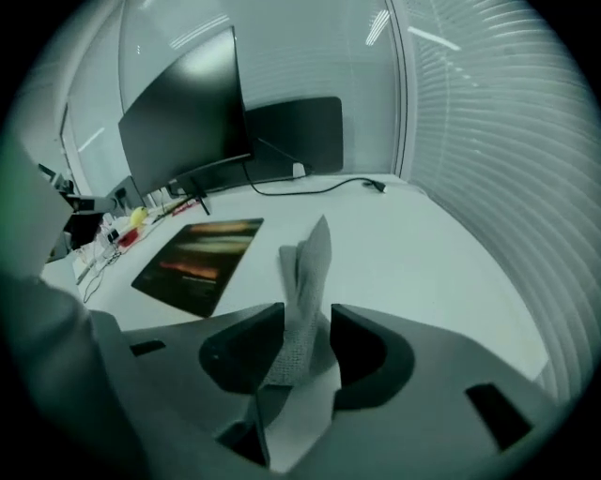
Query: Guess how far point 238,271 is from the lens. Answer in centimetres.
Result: Maybe 17.5 cm.
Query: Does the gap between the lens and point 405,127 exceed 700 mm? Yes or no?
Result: no
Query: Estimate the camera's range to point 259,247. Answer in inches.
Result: The depth is 8.3 in.
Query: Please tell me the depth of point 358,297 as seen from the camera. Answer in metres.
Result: Roughly 0.129 m.
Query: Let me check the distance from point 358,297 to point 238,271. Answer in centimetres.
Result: Close to 14.7 cm.
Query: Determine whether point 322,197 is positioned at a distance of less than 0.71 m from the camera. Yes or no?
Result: yes
